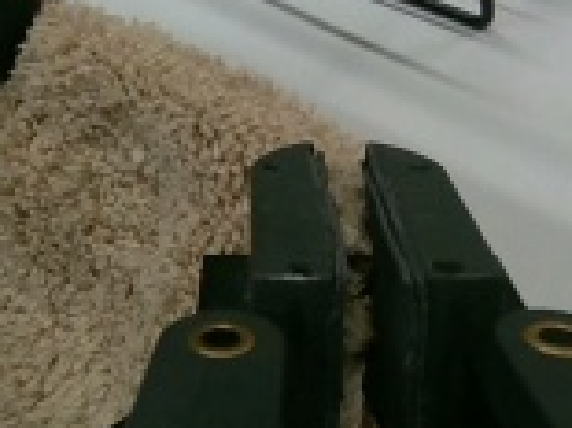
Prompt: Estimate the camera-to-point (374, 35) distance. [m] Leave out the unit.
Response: 0.281

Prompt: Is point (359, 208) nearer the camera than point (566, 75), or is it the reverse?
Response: point (359, 208)

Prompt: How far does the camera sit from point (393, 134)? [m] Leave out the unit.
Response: 0.251

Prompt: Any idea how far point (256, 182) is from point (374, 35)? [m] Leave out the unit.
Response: 0.198

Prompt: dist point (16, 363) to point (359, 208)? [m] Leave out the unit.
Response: 0.104

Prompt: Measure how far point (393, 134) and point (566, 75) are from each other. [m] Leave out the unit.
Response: 0.058

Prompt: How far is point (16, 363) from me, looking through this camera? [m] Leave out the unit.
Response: 0.175

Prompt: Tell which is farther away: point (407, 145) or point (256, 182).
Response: point (407, 145)

